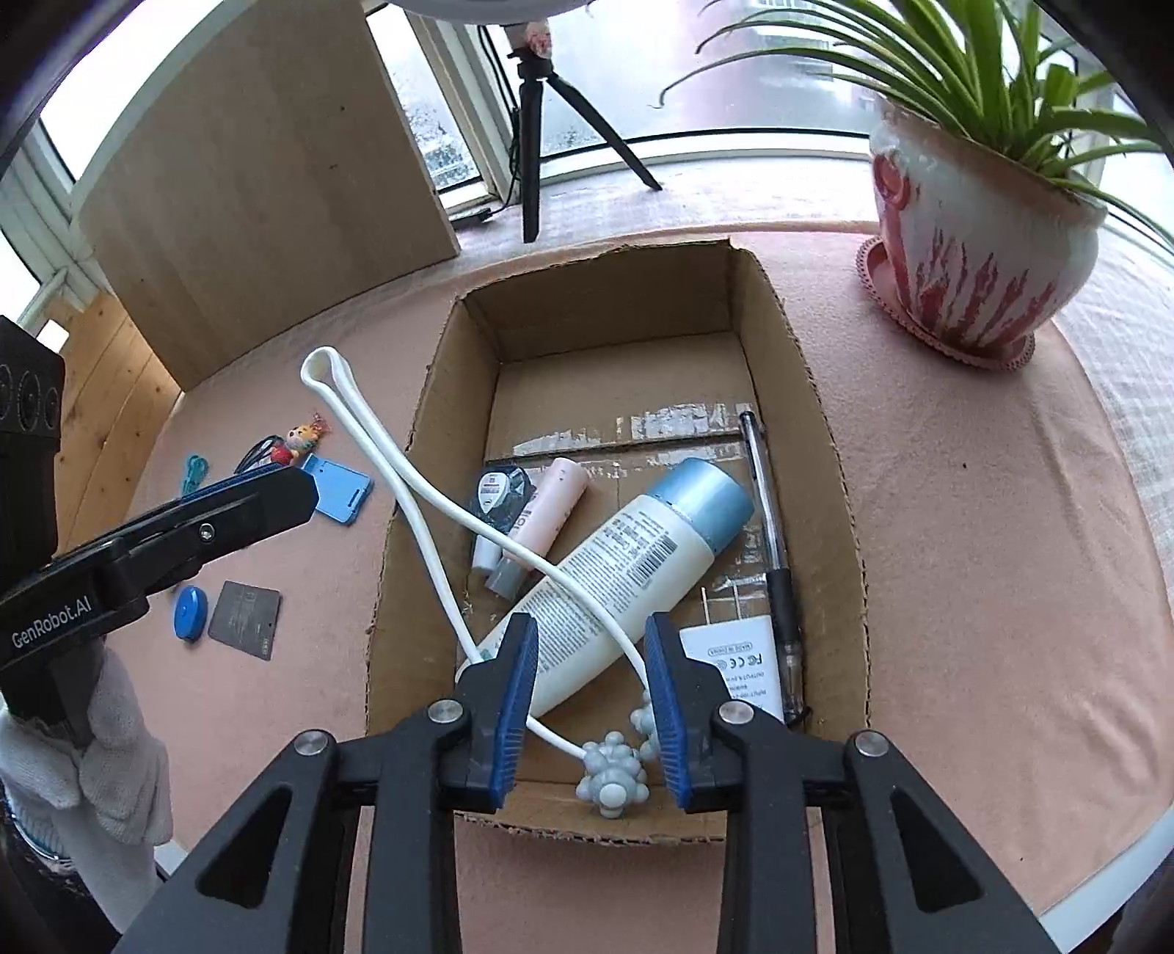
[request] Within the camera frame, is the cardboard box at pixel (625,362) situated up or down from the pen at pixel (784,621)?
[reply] up
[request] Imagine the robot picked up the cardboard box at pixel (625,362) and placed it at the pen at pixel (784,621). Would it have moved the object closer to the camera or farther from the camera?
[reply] closer
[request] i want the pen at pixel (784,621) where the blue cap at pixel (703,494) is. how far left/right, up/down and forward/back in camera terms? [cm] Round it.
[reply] left: 3, up: 5, forward: 2
